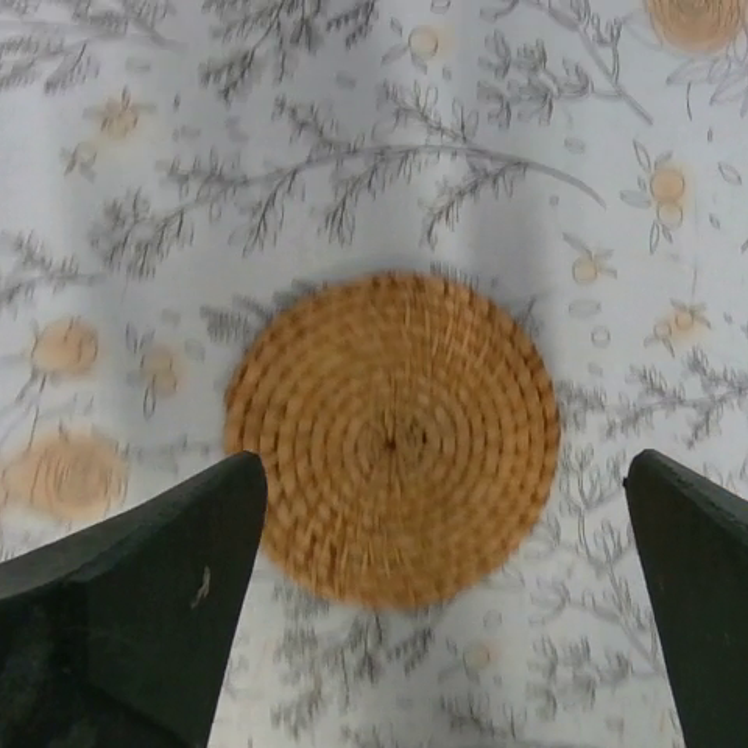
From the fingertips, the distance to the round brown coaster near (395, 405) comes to 68 millimeters.
